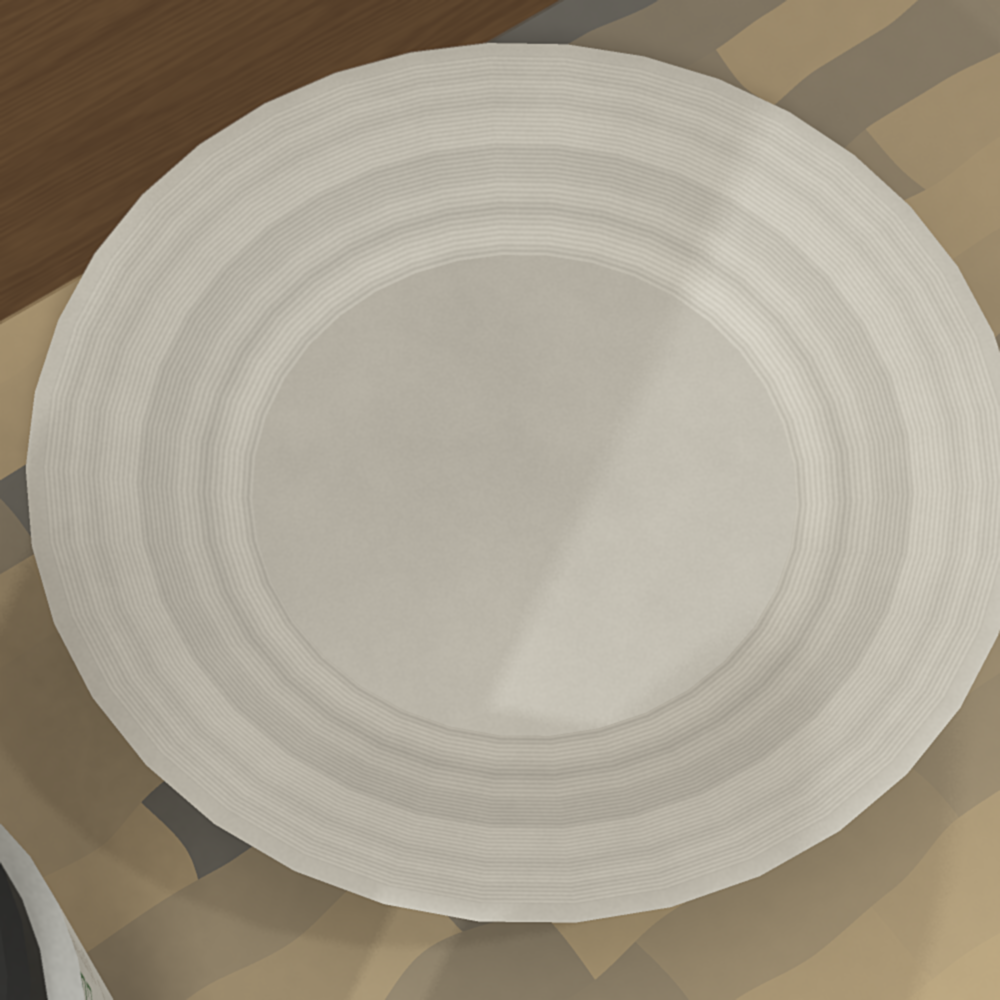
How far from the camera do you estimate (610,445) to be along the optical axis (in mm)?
413

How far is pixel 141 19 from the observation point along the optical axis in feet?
5.413

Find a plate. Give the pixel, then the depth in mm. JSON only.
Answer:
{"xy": [522, 482], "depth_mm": 409}

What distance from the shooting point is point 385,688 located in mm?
389

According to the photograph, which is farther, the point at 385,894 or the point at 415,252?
the point at 415,252

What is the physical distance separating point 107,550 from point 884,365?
15.1 cm

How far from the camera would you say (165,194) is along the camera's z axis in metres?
0.416

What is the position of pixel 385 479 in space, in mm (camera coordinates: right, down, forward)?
(-22, -4, 408)

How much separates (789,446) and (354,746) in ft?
0.342

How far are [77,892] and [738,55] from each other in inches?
8.86

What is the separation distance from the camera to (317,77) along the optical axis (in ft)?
5.340

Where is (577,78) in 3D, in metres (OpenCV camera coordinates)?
(0.016, -0.085, 0.433)

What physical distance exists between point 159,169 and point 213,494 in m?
1.224

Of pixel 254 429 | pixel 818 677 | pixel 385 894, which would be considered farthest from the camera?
pixel 254 429

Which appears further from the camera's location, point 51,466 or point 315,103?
point 315,103

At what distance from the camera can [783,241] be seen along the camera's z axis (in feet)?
1.392

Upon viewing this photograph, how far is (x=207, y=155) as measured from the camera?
1.379ft

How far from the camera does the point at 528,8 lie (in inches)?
65.43
